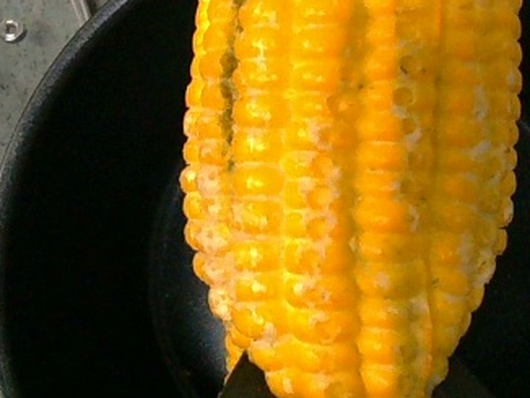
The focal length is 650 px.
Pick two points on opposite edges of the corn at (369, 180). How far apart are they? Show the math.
Actual span ≈ 4.6 cm
Edges: (181, 174), (514, 185)
Span in the image = √((514 − 181)² + (185 − 174)²) = 333 px
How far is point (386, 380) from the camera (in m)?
0.077
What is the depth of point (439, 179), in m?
0.082
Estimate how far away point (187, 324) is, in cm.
22.4
